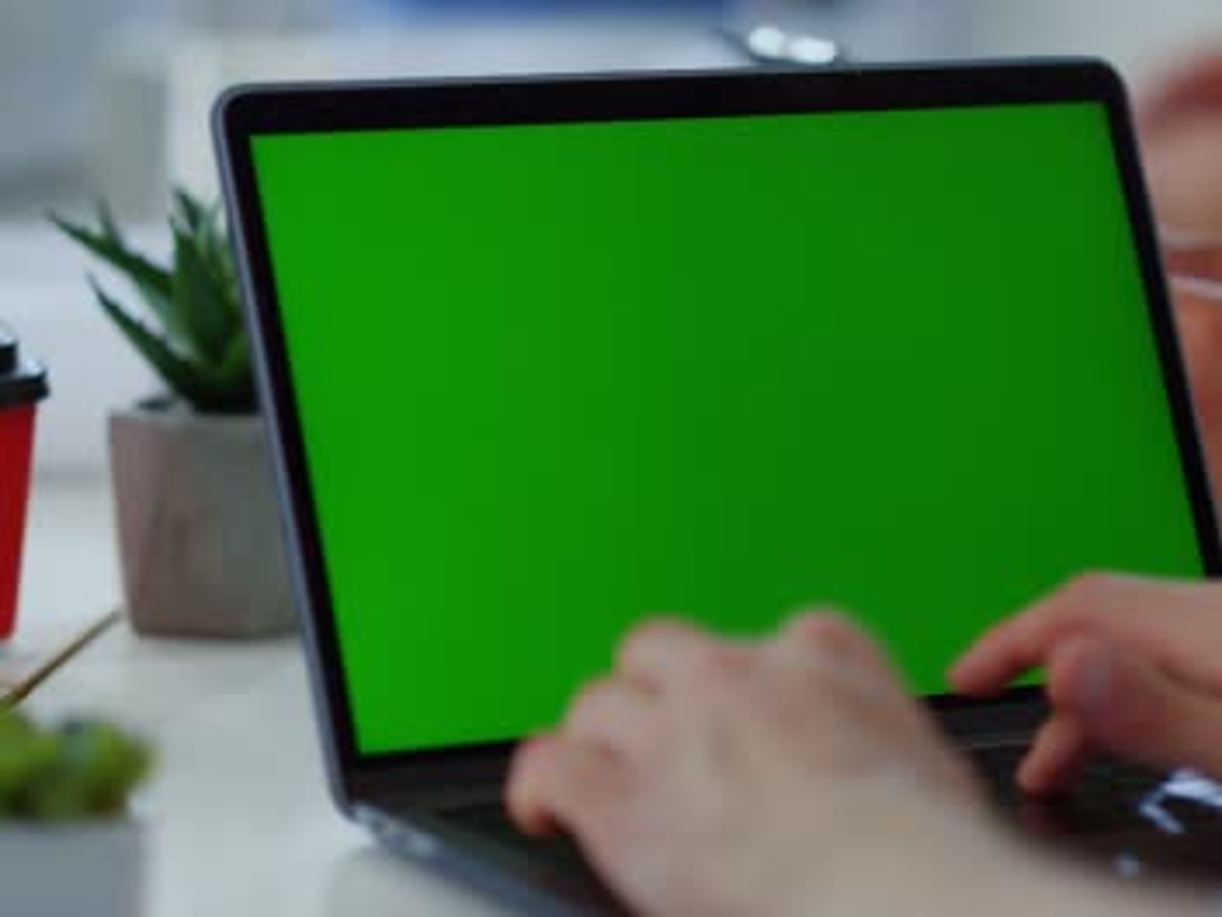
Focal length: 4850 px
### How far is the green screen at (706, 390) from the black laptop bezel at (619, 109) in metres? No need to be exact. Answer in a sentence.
That's roughly 0.1m.

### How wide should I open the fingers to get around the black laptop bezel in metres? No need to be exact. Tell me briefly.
Something like 0.3m.

